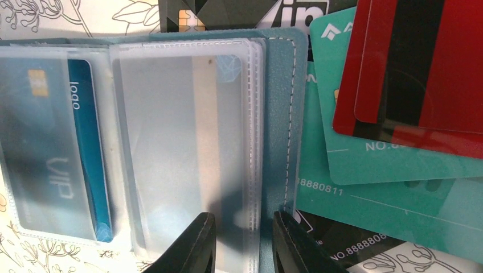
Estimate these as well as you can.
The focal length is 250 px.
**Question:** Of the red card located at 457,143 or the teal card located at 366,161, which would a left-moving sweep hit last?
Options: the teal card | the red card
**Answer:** the teal card

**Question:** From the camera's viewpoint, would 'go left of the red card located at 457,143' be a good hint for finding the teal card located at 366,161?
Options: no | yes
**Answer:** yes

